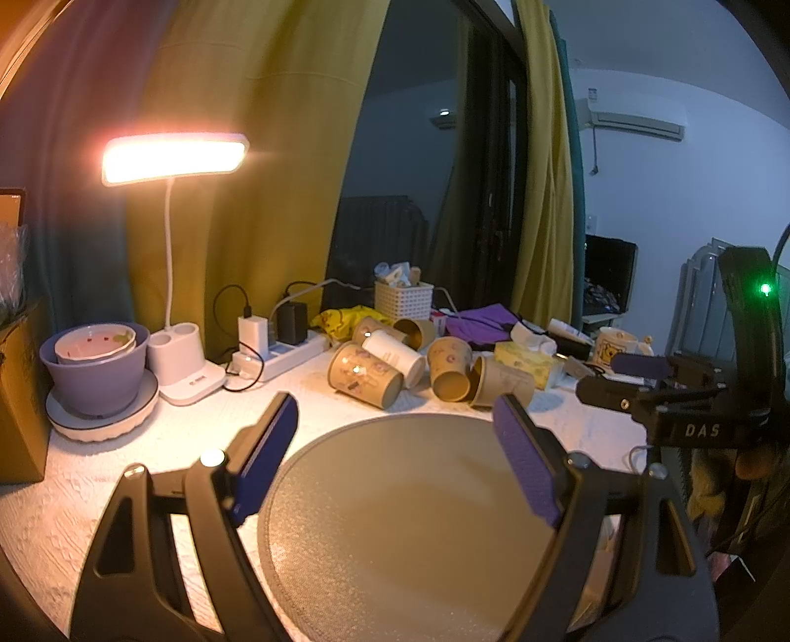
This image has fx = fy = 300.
The brown paper cup near [358, 373] has a depth from the camera of 0.375 metres.
The span of the brown paper cup near [358, 373] from edge to edge is 0.059 metres.
A straight line from the desk lamp near [187, 378] to the brown paper cup near [358, 373] would be 0.244 metres long.
At its longest, the brown paper cup near [358, 373] measures roughly 0.097 metres.
